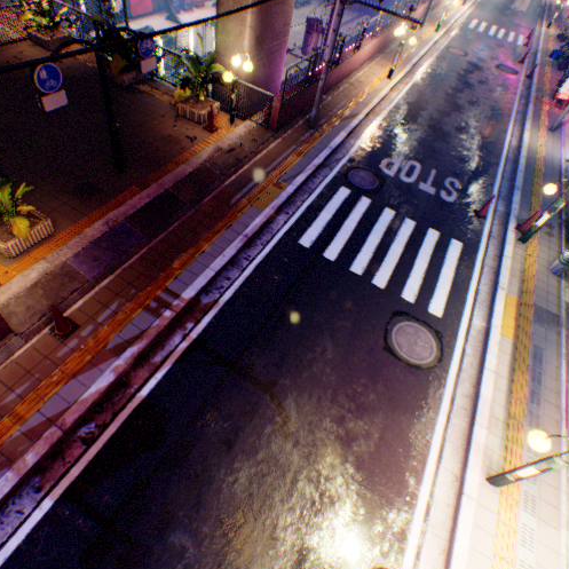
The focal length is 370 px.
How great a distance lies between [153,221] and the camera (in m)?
8.98

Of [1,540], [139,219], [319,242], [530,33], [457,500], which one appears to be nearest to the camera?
[1,540]

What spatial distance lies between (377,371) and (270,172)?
668cm

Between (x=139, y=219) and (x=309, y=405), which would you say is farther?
(x=139, y=219)

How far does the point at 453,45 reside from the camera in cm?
2336

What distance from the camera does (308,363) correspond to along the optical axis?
25.7 ft

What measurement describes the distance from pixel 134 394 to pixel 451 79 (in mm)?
21817

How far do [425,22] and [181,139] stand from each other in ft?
78.1

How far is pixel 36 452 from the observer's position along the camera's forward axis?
5.87 meters

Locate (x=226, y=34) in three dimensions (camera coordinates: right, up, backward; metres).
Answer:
(-1.91, 8.21, -11.36)

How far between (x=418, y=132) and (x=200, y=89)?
9.08 metres

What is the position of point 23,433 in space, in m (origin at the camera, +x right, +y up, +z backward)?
(-4.16, -2.34, -5.98)

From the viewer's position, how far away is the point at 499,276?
10.2 m

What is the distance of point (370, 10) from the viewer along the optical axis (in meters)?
45.8

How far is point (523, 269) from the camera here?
34.6 ft

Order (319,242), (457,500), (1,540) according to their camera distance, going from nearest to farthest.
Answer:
(1,540) → (457,500) → (319,242)

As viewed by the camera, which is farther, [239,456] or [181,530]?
[239,456]

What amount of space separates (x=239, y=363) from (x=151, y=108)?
9399 millimetres

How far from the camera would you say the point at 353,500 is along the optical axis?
651 cm

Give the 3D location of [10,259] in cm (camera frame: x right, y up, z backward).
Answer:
(-572, 55, -756)

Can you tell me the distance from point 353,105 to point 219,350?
12273 millimetres

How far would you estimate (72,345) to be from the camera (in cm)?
694

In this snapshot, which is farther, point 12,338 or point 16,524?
point 12,338
